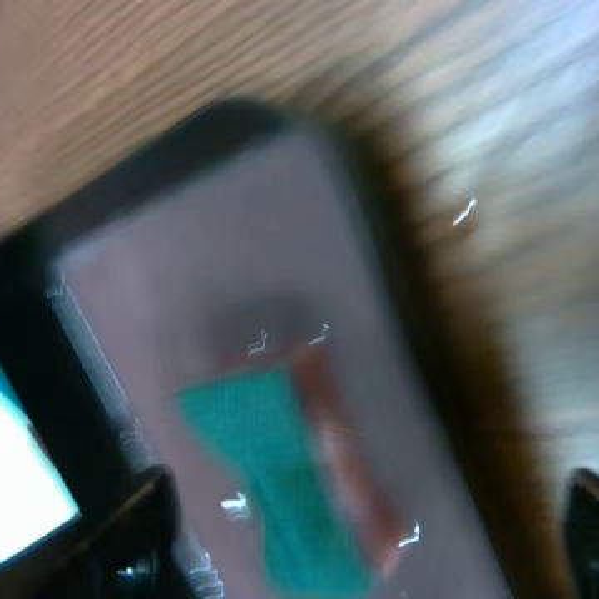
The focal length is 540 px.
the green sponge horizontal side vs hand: left
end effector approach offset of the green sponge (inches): 3.8
